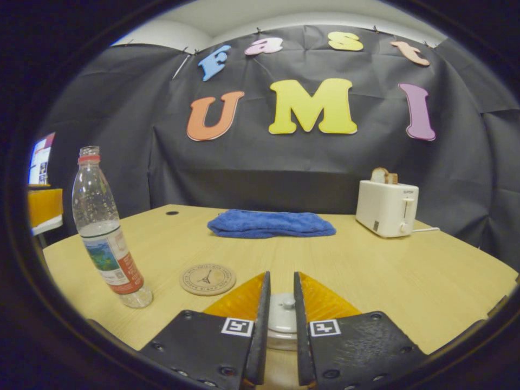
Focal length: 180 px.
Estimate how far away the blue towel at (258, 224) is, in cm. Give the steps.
Physical size ≈ 35.7 cm
Edges: (208, 222), (334, 228)
Apparent size = √((334 − 208)² + (228 − 222)²) = 126 px
Distance from the camera = focal length × physical size / apparent size = 180 × 35.7 / 126 = 51.0 cm
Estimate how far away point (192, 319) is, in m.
0.064
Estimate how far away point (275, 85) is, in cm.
62.8
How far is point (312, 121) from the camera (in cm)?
63.4
